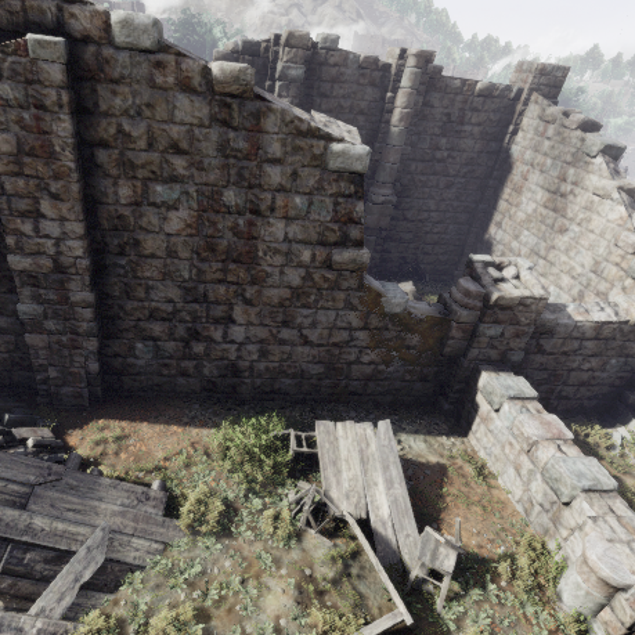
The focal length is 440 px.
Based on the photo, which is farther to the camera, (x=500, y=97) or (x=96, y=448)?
(x=500, y=97)

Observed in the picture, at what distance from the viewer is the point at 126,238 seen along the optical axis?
7.90 meters

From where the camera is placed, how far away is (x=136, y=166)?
24.0ft

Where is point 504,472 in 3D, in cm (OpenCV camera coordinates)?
(377, 319, 933)

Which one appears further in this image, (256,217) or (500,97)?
(500,97)

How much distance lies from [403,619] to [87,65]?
9173 mm

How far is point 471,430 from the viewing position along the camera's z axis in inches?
414

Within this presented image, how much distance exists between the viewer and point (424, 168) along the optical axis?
1799cm

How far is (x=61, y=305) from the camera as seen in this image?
7.90 meters

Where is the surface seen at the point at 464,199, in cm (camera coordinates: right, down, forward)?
(592, -479, 1897)

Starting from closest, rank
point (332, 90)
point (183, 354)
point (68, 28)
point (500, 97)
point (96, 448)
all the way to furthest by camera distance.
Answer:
point (68, 28) < point (96, 448) < point (183, 354) < point (332, 90) < point (500, 97)

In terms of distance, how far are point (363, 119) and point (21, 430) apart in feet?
48.4

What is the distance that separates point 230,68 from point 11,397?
311 inches

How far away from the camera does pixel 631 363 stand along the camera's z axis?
11856 mm

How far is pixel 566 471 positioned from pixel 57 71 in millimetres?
10114

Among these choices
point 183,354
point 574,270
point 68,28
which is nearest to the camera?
point 68,28

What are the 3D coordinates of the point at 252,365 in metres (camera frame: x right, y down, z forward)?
(-1.51, 1.11, 9.90)

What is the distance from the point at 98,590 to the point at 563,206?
52.5ft

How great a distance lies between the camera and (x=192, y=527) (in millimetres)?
7097

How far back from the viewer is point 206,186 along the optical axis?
771 centimetres

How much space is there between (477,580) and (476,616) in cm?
68

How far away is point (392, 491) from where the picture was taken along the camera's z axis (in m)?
7.92

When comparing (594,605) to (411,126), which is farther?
(411,126)
